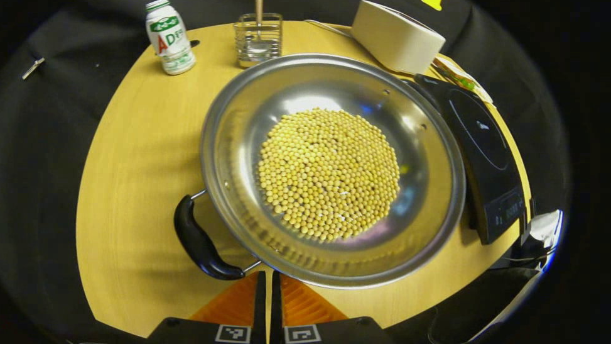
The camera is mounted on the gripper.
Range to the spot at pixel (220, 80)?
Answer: I'd say 286 mm.
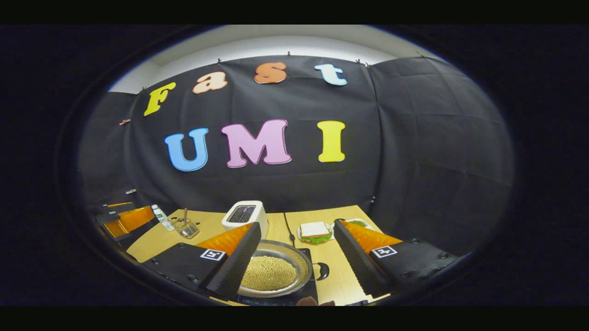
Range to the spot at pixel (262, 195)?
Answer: I'd say 786 mm.
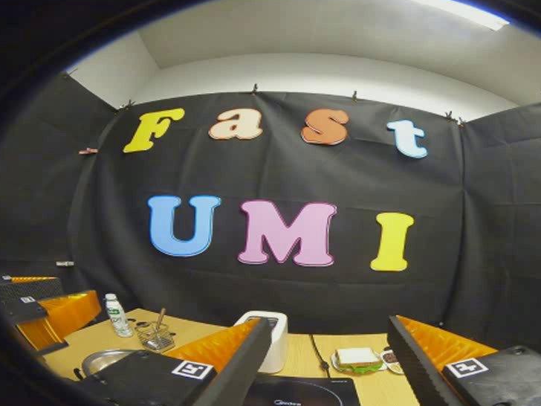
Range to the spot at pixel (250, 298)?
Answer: I'd say 808 mm.
